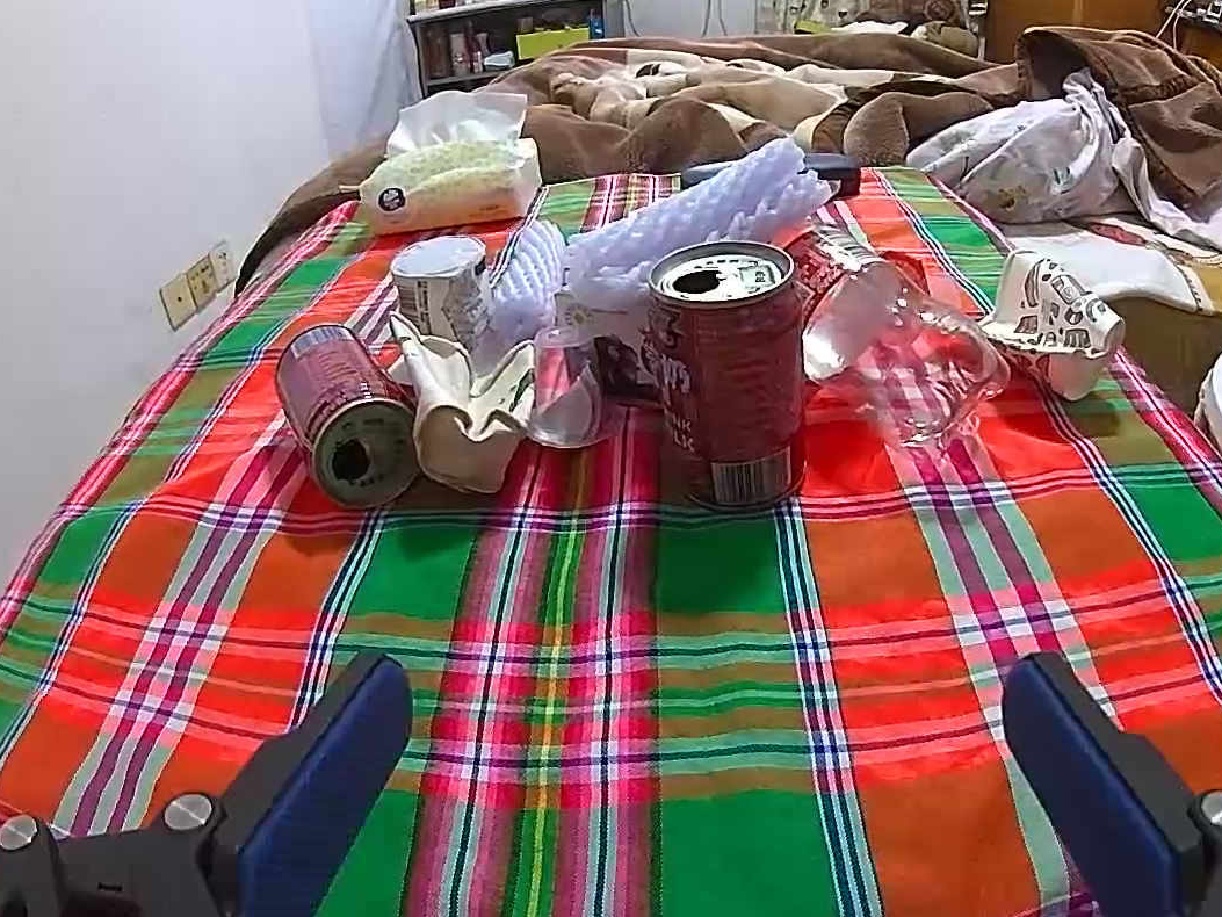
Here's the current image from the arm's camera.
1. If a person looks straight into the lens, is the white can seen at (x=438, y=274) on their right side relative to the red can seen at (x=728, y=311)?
yes
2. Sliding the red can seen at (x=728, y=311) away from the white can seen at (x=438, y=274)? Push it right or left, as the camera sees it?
right
